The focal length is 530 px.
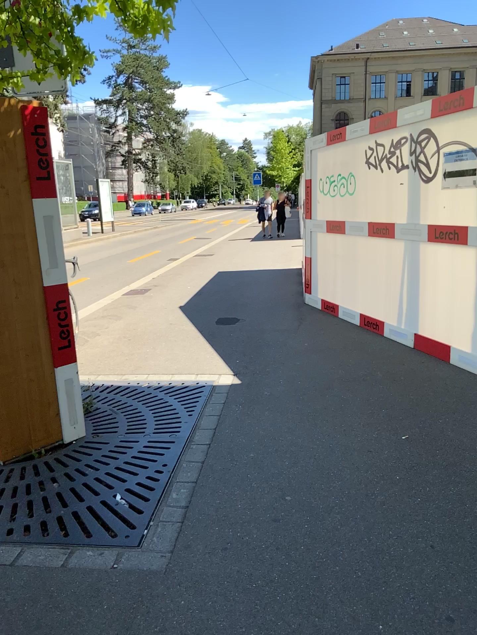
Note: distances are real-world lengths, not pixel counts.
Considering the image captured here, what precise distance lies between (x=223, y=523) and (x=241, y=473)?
0.45 metres

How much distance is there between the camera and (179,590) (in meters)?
1.98

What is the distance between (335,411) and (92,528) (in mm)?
1762

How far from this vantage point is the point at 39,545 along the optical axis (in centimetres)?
231

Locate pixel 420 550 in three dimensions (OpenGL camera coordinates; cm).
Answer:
(73, -95, -213)

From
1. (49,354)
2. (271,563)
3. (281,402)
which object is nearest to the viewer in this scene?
(271,563)

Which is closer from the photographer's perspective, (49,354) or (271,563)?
(271,563)

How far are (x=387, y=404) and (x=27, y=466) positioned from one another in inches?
91.1

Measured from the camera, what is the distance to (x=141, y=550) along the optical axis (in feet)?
7.30

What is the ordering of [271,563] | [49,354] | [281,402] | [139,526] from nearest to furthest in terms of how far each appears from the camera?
[271,563]
[139,526]
[49,354]
[281,402]

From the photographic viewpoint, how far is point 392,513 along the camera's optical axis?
2.38 meters

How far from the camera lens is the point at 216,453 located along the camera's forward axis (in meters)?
3.05

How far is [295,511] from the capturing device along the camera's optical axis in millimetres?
2436

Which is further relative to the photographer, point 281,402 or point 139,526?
point 281,402

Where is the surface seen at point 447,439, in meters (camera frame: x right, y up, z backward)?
(1.20, -0.71, -3.06)

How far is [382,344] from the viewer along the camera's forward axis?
4957 mm

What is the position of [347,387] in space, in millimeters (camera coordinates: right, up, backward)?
(812, -535, -3965)

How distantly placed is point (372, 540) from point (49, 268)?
7.44ft

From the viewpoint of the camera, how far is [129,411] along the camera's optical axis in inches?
149

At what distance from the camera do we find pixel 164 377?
4.41 metres

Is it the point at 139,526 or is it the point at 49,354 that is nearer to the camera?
the point at 139,526

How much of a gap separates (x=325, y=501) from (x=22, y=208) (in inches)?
87.3

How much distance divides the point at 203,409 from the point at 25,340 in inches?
52.0
